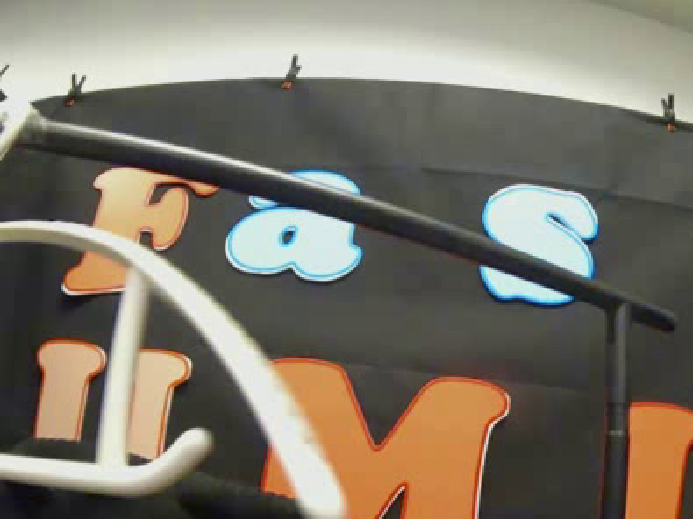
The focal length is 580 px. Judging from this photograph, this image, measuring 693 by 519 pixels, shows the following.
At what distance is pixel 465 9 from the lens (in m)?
1.825

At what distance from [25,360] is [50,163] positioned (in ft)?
1.842

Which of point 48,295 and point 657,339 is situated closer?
point 657,339

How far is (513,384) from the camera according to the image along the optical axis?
73.5 centimetres

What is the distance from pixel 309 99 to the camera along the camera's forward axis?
1.166 m

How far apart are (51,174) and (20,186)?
0.094 m

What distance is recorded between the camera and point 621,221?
33.33 inches

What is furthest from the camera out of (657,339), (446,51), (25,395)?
(446,51)

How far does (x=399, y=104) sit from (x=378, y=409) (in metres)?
0.703

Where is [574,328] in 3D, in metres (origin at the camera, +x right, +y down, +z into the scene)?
(0.334, 0.105, 0.767)

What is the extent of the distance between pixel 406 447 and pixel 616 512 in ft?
1.544

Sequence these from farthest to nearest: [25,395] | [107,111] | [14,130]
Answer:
[107,111] → [25,395] → [14,130]

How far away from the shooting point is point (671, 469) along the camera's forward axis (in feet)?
2.000

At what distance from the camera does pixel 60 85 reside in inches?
55.44

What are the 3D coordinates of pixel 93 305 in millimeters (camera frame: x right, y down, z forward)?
(-477, 76, 981)

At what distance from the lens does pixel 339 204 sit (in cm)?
29.2

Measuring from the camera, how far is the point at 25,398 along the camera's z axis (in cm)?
89.2

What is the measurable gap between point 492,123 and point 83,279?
2.812ft

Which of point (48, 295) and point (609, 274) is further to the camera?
point (48, 295)

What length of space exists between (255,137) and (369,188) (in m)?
0.299

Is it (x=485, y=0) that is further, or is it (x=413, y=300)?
(x=485, y=0)

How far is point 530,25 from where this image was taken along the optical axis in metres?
1.772

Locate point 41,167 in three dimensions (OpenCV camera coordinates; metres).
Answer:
(-0.737, -0.296, 1.213)
